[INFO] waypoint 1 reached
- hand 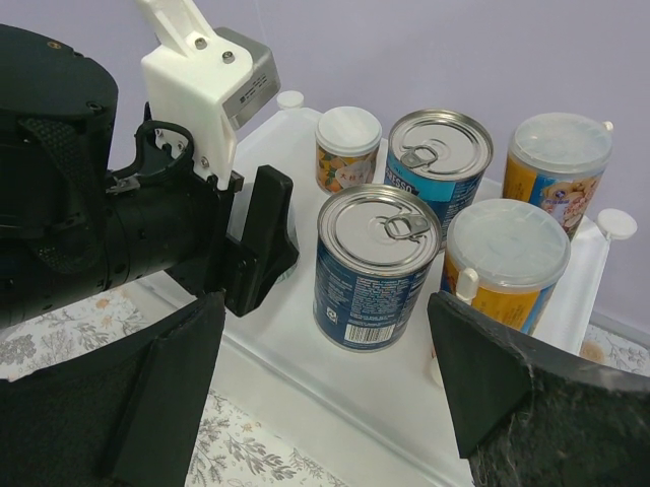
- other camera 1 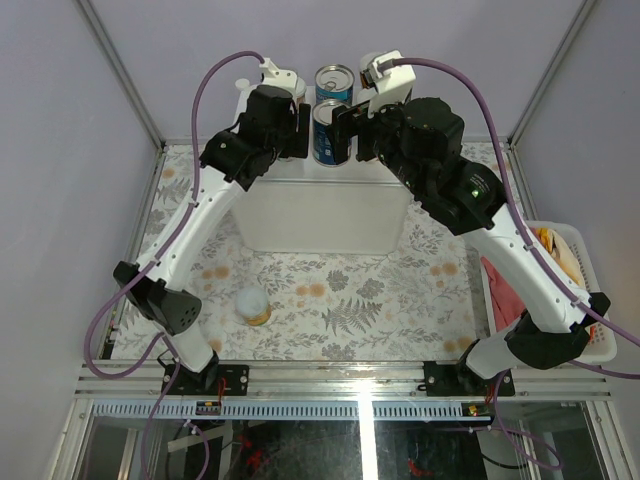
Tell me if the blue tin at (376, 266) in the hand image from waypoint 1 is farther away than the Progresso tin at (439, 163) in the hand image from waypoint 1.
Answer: nope
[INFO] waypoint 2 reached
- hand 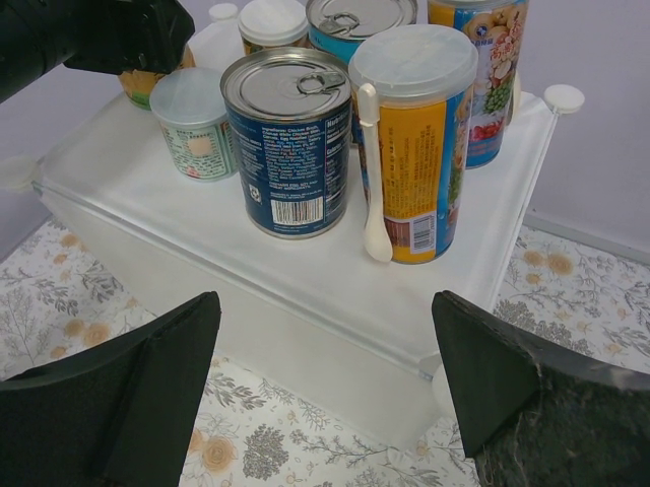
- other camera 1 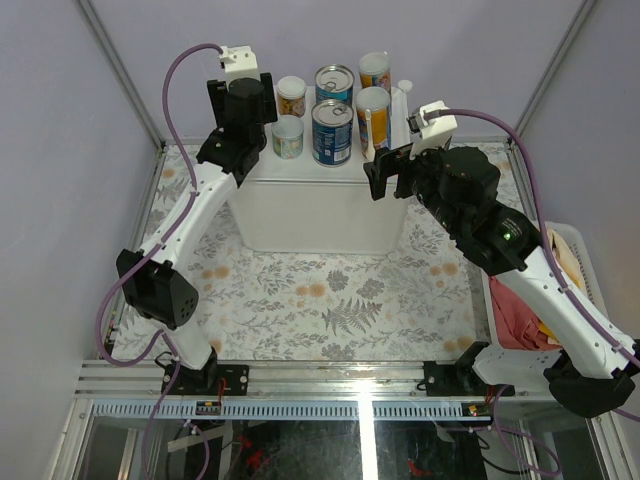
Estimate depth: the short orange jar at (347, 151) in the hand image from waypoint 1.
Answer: 14.9 inches
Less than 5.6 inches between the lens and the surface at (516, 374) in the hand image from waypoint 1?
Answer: yep
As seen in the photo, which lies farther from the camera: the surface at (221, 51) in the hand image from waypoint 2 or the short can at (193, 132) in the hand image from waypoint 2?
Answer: the surface at (221, 51) in the hand image from waypoint 2
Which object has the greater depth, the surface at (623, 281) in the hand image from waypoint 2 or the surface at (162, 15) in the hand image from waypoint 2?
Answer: the surface at (623, 281) in the hand image from waypoint 2
